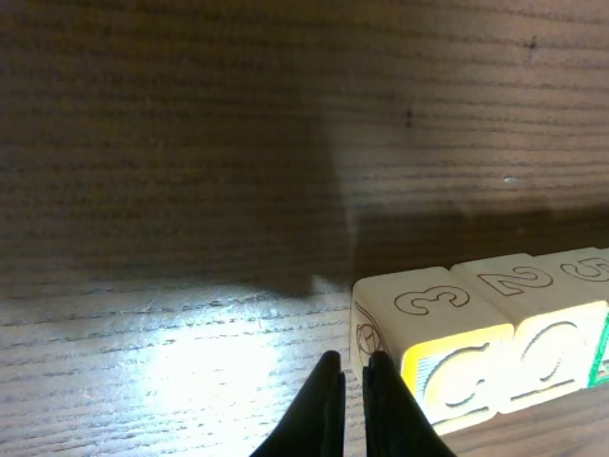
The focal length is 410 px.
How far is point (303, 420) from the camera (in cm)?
6.3
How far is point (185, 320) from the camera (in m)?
0.098
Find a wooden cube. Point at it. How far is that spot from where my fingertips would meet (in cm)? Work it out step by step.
Where the fingertips would meet: at (346, 375), depth ~ 9.5 cm
Wooden cube: at (555, 312), depth ~ 10.1 cm
Forward = object depth - fingertip depth = 10.1 - 9.5 = 0.6 cm
Right of the fingertips ~ 5.1 cm
Down from the fingertips ~ -1.3 cm
Distance = sqrt(forward**2 + right**2 + down**2) = sqrt(0.6**2 + 5.1**2 + (-1.3)**2) = 5.3 cm
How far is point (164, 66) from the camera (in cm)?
7.8
